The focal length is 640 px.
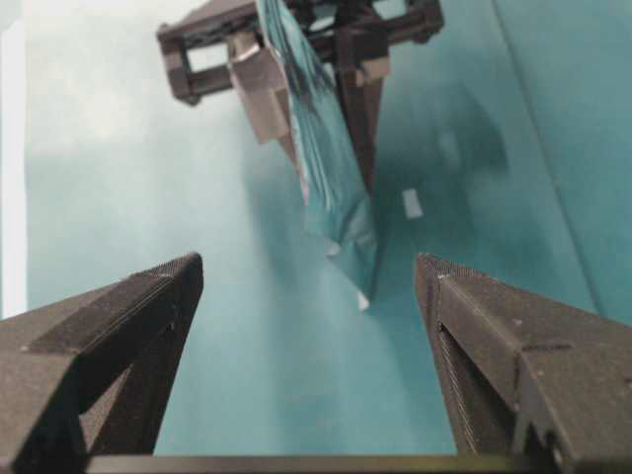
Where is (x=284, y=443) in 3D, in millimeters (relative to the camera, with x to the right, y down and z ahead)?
(-15, 109, 356)

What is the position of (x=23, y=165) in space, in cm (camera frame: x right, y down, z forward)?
(-19.6, -5.5, 43.5)

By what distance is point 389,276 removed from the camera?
381mm

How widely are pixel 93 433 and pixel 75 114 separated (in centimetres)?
37.3

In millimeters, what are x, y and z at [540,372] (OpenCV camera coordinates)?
(29, 16, 83)

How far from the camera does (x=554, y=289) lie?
14.50 inches

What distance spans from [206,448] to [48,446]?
28.6 cm

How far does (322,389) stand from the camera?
0.363 metres

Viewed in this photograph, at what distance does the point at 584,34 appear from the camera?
0.423m

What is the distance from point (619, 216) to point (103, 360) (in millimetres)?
353

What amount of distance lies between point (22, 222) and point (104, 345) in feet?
1.169

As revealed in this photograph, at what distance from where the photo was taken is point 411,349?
0.366 metres

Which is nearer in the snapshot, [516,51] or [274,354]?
[274,354]

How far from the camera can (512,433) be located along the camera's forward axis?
0.112 metres

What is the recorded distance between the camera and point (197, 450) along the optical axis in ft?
1.178

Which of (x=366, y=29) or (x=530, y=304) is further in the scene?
(x=366, y=29)

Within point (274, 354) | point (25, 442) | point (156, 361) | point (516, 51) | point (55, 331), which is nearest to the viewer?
point (25, 442)

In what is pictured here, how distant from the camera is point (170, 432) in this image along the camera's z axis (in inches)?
14.35

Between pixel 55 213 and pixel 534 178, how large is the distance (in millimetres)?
305

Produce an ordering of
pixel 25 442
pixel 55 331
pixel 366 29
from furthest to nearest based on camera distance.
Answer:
pixel 366 29 > pixel 55 331 > pixel 25 442

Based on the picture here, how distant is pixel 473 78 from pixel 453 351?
12.97 inches

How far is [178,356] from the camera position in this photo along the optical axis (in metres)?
0.140

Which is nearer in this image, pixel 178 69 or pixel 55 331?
pixel 55 331
